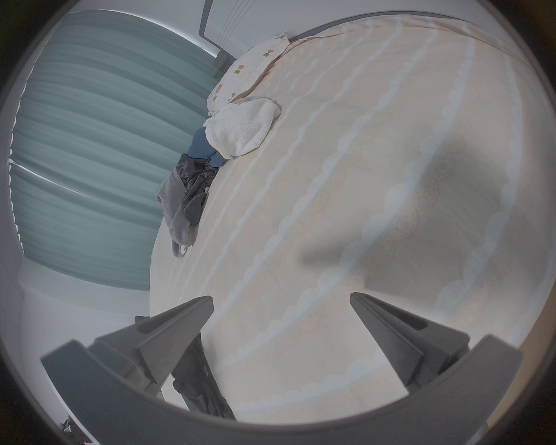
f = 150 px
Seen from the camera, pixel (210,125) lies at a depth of 0.252 meters.
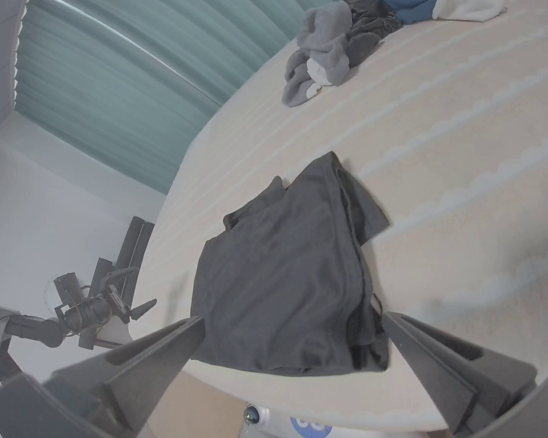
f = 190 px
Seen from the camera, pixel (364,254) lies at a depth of 0.161 meters.
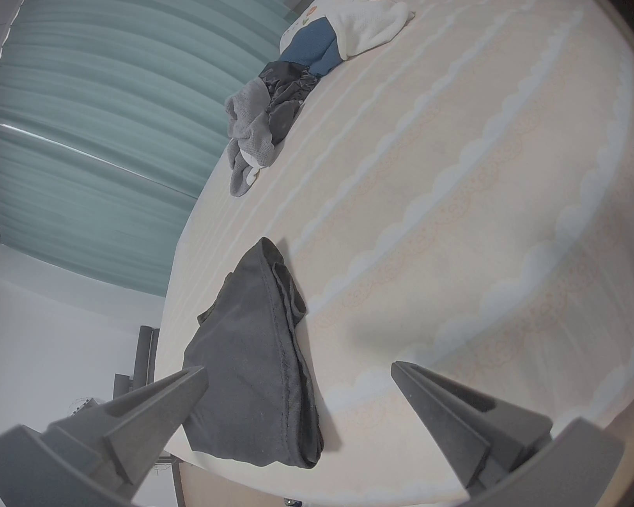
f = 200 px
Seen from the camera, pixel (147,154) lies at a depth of 1.138 meters.
